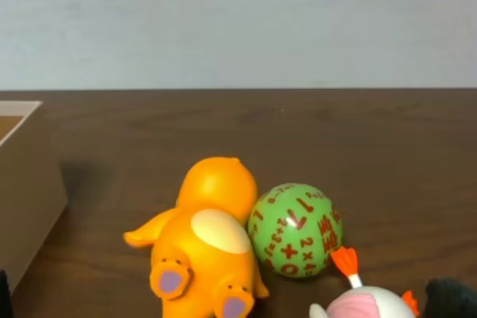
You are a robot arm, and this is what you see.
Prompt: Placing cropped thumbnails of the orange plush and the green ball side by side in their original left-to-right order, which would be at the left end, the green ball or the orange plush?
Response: the orange plush

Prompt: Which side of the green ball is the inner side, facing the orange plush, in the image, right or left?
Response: left

